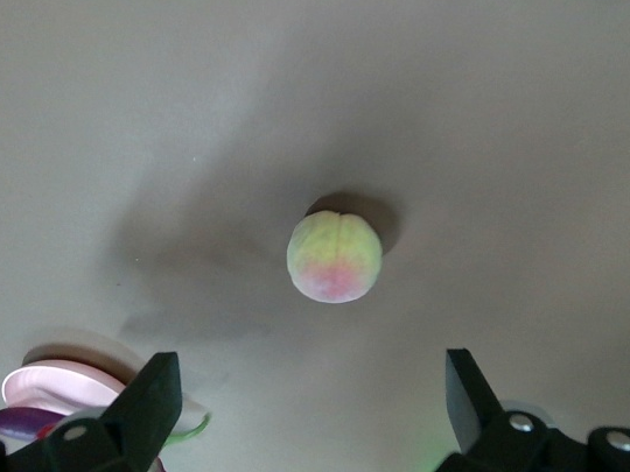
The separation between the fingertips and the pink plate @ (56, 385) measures 43.1 cm.
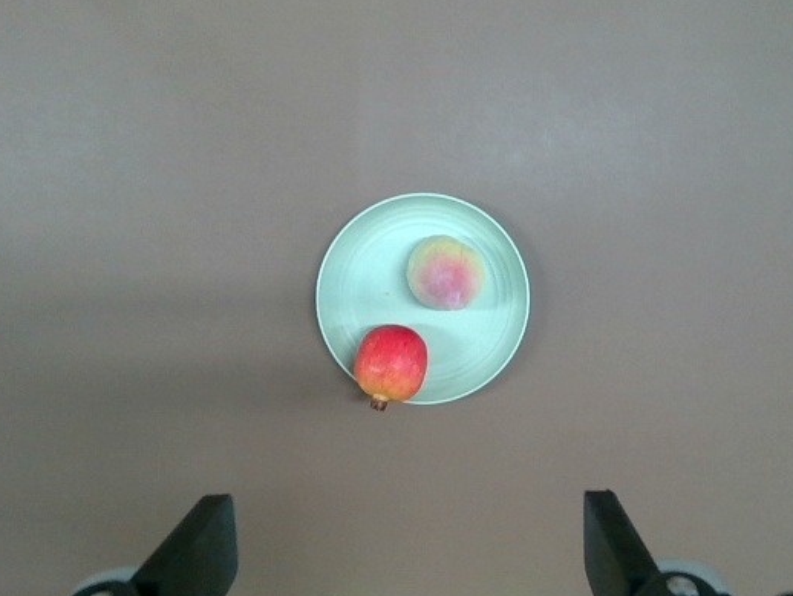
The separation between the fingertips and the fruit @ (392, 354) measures 43.2 cm.
